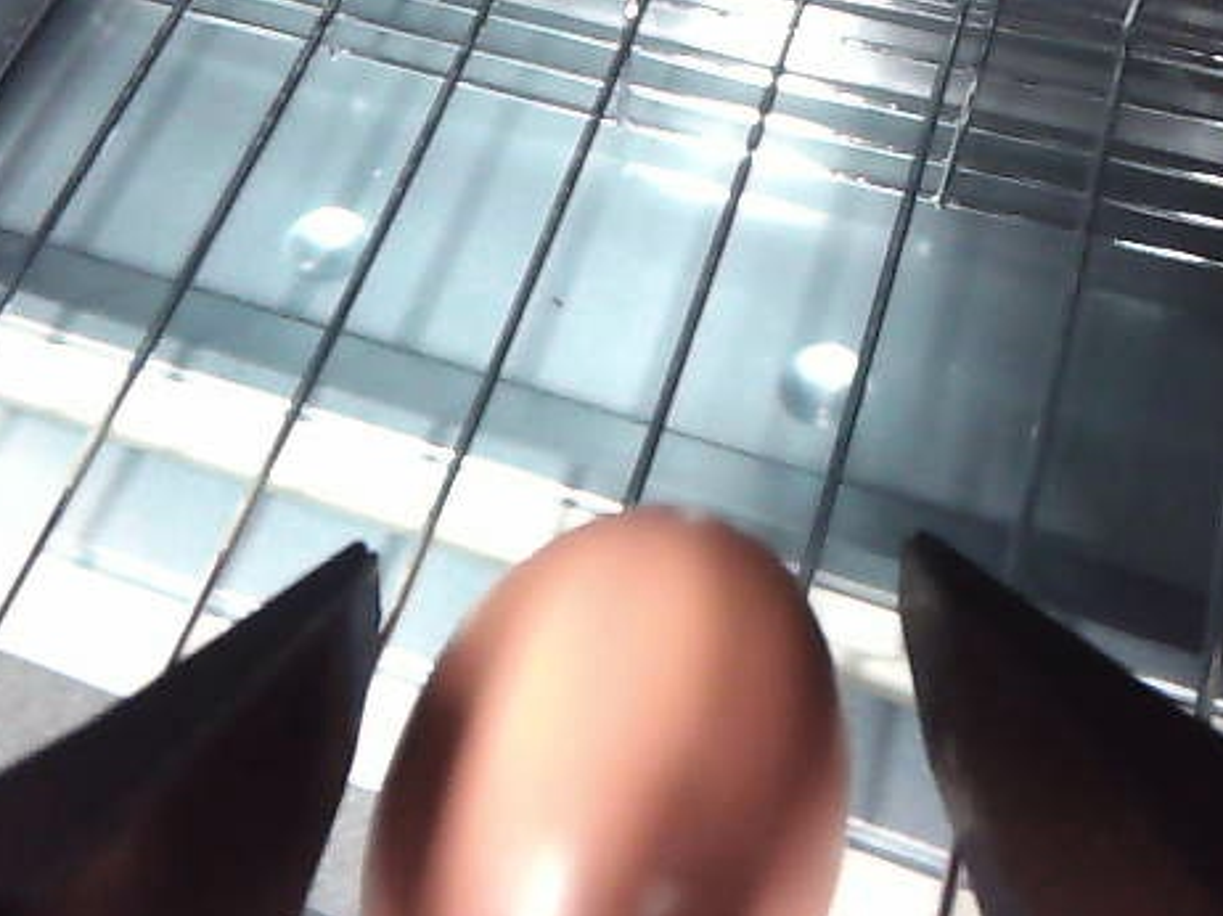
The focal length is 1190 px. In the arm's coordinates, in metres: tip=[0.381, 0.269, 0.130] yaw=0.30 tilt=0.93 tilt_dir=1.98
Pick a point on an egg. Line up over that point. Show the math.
Egg: pixel (610, 734)
Going straight down, the gripper lands at: (647, 576)
Error right in the picture ≈ -0.001 m
Error up in the picture ≈ -0.020 m
Picture right, in the arm's axes = (cos(yaw), sin(yaw)) = (cos(0.30), sin(0.30)) = (0.955, 0.296)
Picture up, in the arm's axes = (-sin(yaw), cos(yaw)) = (-0.296, 0.955)
Move = error right × picture right + error up × picture up = -0.001 × (0.955, 0.296) + (-0.020) × (-0.296, 0.955) = (0.005, -0.019) m
Goal = tip + move = (0.381, 0.269) + (0.005, -0.019) = (0.386, 0.250) m
Length of the move = √(0.005² + (-0.019)²) = 0.01965 m
Lined up to begin with (within 0.02 m)? 0.01965 < 0.02, so yes
